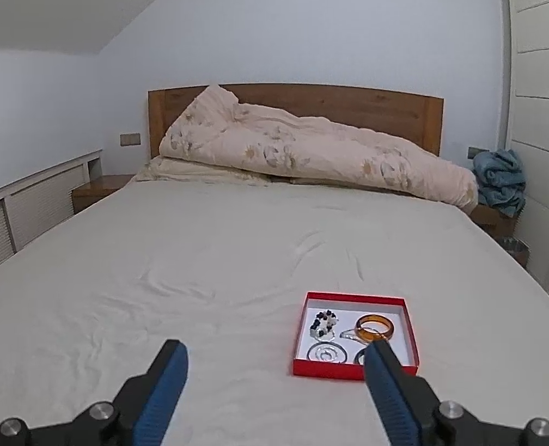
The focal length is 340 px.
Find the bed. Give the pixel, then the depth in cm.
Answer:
[227, 271], 81.5 cm

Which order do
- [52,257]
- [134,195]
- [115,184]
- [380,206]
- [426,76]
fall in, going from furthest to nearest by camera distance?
[115,184], [426,76], [134,195], [380,206], [52,257]

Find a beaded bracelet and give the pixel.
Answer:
(323, 323)

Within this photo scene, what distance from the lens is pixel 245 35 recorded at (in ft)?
5.977

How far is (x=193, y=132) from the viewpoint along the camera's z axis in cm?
170.9

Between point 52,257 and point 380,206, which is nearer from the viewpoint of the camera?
point 52,257

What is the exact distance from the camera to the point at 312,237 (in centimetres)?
101.8

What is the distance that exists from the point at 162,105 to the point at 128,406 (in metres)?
2.191

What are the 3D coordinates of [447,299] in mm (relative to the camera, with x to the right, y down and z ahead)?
(408, 172, 699)

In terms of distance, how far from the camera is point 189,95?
1.951 meters

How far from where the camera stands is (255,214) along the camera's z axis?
3.982 feet

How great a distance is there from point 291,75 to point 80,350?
5.981 feet

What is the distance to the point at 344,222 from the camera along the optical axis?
115.2 centimetres

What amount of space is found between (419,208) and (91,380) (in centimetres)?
133.6

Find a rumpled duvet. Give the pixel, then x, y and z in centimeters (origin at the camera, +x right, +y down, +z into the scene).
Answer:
(314, 151), at (18.9, -34.1, 156.3)

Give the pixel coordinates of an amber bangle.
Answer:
[375, 328]

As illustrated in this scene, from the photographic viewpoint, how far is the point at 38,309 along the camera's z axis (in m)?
0.613

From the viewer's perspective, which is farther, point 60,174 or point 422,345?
point 60,174

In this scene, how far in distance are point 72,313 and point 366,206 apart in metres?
1.123

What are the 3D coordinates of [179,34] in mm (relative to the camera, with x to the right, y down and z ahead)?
(-606, -1230, 1858)

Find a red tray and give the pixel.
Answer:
(412, 325)

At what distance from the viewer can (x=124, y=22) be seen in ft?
5.865
